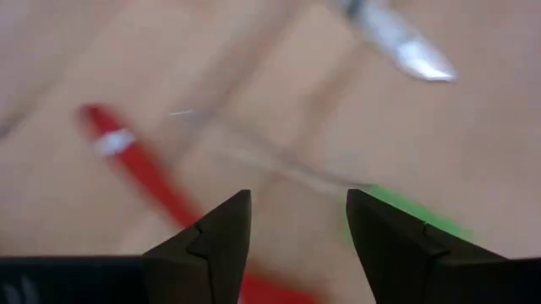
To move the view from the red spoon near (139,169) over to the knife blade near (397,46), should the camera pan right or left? right
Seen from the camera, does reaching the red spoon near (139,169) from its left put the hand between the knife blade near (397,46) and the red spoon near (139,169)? no
